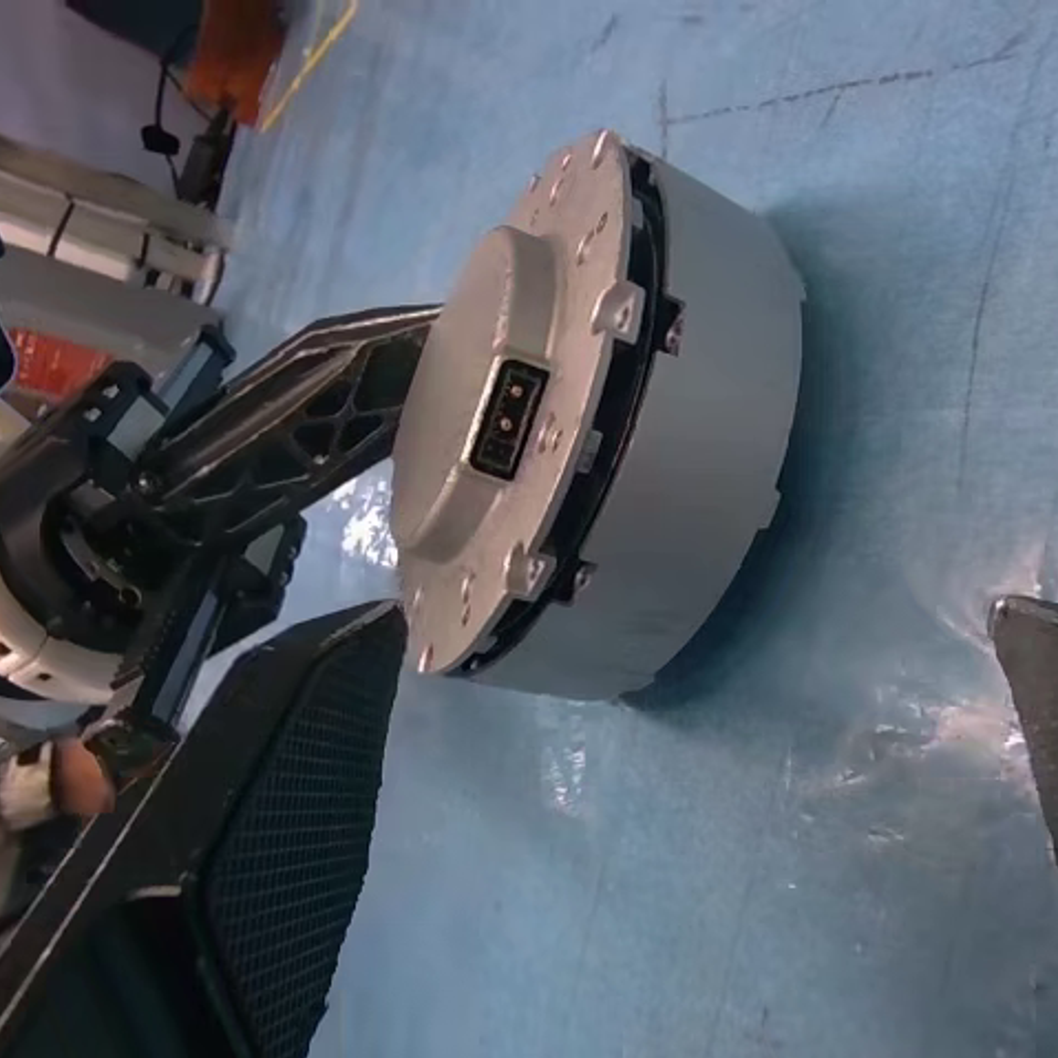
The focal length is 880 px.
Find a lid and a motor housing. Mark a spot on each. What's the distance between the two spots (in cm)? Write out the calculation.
Lid: at (513, 418), depth ≈ 12.3 cm
Motor housing: at (690, 440), depth ≈ 11.6 cm
Gap in the image plane ≈ 2.4 cm
Depth gap = 12.3 - 11.6 = 0.7 cm
Straight-line distance = √(gap in the image plane² + depth gap²) = √(2.4² + 0.7²) = 2.5 cm
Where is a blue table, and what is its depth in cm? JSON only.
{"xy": [968, 266], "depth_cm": 12.1}
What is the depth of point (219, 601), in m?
0.18
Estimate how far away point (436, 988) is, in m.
0.21
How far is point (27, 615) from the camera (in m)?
0.17
